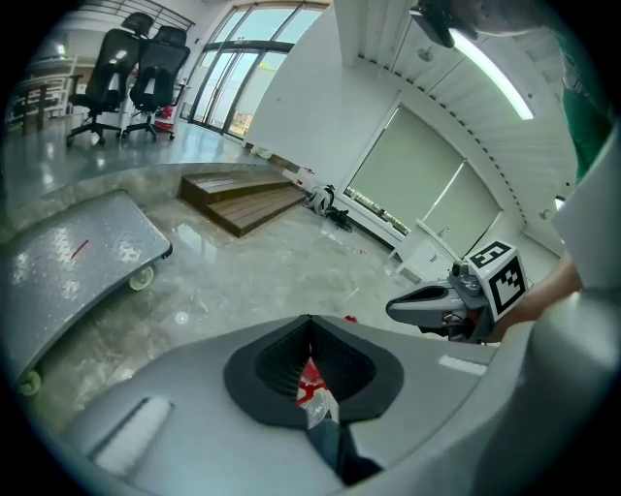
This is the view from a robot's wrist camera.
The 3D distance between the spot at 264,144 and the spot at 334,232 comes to 7.6 feet.
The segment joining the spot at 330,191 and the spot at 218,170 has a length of 5.2 feet.
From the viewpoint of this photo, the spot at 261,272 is 2.9 feet away.
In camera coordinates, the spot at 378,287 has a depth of 4.8 feet.
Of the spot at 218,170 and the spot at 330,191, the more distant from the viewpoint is the spot at 330,191.
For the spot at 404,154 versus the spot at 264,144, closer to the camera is the spot at 404,154.
